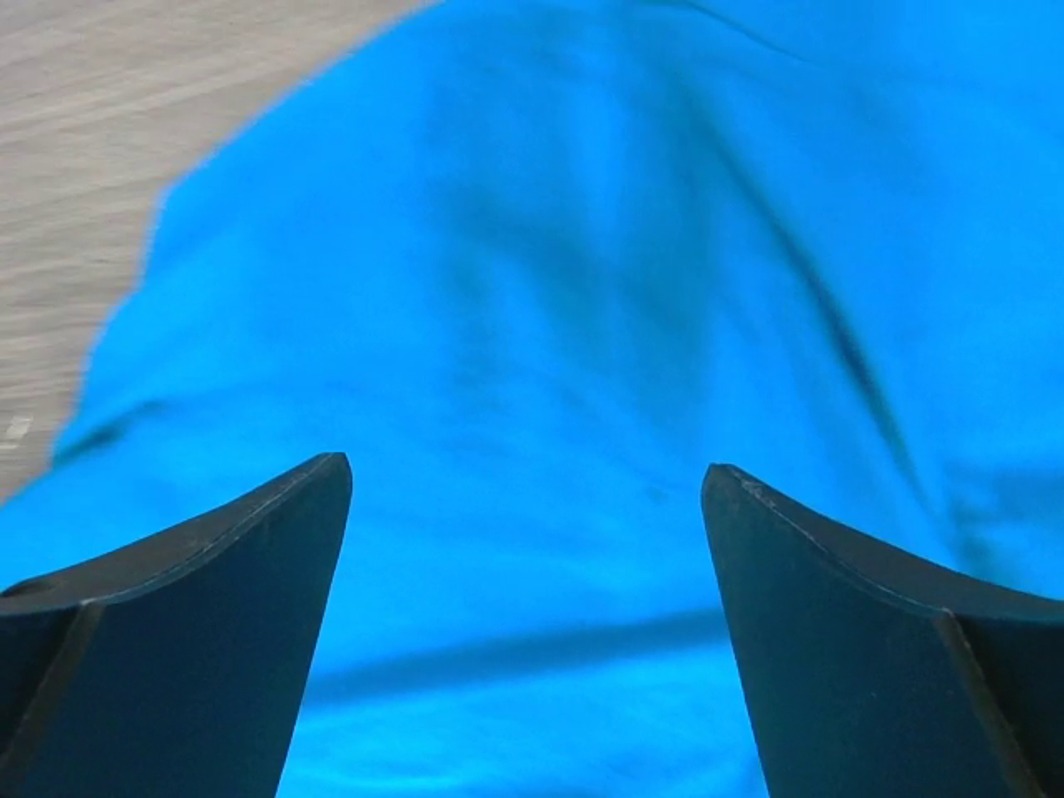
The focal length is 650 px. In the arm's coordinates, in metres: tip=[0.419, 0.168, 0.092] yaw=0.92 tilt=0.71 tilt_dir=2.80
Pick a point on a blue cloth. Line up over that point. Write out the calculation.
Blue cloth: pixel (559, 256)
Spot straight below the gripper: (581, 409)
Gap right in the image ≈ -0.008 m
Gap up in the image ≈ 0.050 m
Image right, in the arm's axes = (cos(yaw), sin(yaw)) = (cos(0.92), sin(0.92)) = (0.606, 0.796)
Image up, in the arm's axes = (-sin(yaw), cos(yaw)) = (-0.796, 0.606)
Move = gap right × image right + gap up × image up = -0.008 × (0.606, 0.796) + 0.050 × (-0.796, 0.606) = (-0.045, 0.024) m
Target = tip + move = (0.419, 0.168) + (-0.045, 0.024) = (0.374, 0.192) m
Length of the move = √((-0.045)² + 0.024²) = 0.051 m
Lined up already (within 0.02 m)? 0.051 ≥ 0.02, so no
